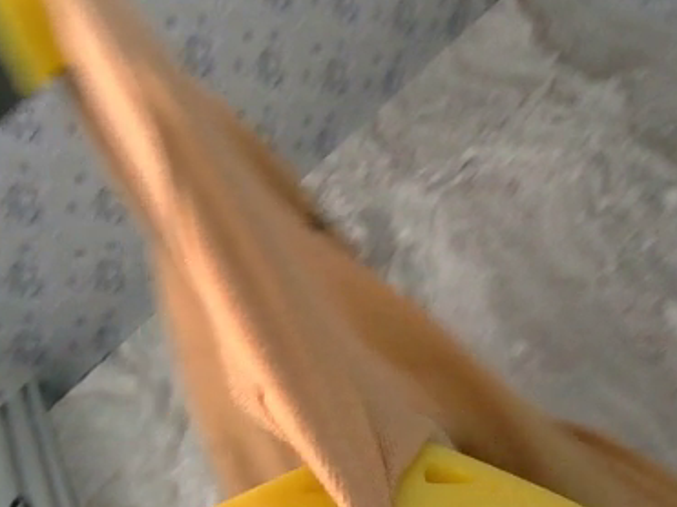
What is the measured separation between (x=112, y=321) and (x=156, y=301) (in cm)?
5.5

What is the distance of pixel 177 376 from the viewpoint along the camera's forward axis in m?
0.705

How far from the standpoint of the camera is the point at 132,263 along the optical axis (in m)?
0.823

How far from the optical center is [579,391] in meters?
0.488

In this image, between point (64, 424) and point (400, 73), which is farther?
point (400, 73)

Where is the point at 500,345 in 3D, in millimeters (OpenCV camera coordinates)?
(124, 70, 543)

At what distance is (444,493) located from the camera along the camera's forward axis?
77mm

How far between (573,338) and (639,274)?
0.069 meters

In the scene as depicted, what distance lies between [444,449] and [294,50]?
0.763 metres

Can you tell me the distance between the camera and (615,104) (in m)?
0.632

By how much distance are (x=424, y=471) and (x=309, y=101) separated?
78.9 centimetres

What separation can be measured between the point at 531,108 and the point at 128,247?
46.3cm

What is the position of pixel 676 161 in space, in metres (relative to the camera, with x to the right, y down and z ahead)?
(0.274, -0.075, 0.560)

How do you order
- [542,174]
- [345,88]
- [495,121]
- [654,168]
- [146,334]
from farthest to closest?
[345,88], [146,334], [495,121], [542,174], [654,168]

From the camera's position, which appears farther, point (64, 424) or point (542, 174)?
point (64, 424)

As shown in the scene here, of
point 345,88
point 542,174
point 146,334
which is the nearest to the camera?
point 542,174

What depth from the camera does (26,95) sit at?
0.224 metres

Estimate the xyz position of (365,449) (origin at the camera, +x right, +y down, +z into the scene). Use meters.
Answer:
(0.003, 0.022, 0.081)

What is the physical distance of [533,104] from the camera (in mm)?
687

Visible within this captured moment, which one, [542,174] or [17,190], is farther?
[17,190]

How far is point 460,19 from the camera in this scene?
89.7cm

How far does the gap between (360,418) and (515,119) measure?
2.116 ft

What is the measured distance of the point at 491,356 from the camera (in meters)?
0.541
